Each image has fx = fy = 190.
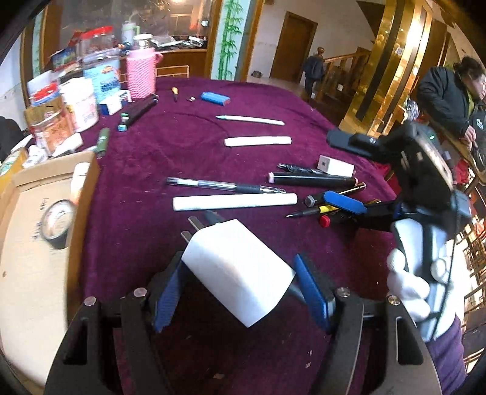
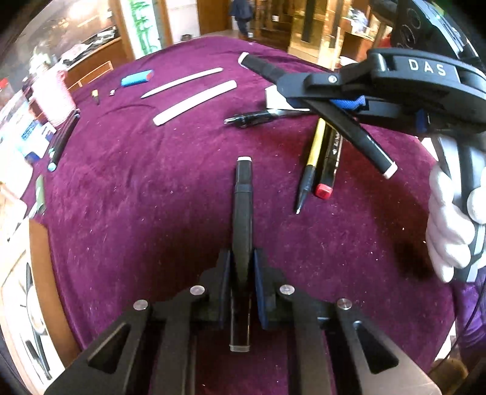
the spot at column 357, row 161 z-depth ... 7 in
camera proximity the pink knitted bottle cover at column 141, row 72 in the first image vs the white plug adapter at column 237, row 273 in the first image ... the white plug adapter
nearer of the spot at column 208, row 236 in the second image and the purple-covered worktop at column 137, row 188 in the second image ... the spot at column 208, row 236 in the second image
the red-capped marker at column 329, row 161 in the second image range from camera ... 6 in
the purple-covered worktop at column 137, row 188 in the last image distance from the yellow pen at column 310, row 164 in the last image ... 6 in
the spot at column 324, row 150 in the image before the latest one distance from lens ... 14 in
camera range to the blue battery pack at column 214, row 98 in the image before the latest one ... 16 in
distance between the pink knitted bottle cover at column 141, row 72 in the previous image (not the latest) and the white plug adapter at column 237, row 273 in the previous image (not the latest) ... 20 in
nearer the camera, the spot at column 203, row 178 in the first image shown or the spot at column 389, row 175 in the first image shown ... the spot at column 203, row 178 in the first image shown
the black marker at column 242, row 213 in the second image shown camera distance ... 5 in
